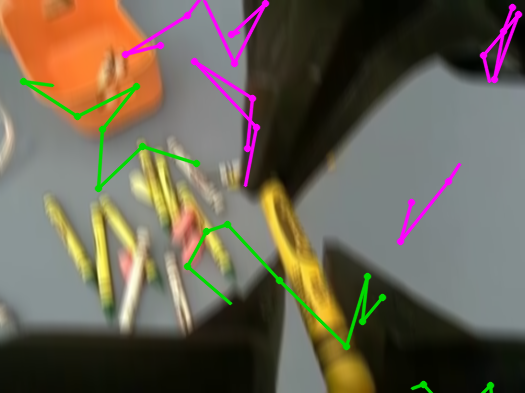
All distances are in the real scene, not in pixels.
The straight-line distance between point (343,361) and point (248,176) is 6 centimeters.
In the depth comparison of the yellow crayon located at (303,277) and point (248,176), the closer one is the yellow crayon located at (303,277).
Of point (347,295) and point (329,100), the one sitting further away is point (329,100).
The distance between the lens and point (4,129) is 34 centimeters.
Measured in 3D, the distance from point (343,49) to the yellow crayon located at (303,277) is 7 centimeters.
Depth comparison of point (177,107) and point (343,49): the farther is point (177,107).
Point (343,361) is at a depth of 7 centimeters.
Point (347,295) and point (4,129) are 38 centimeters apart.
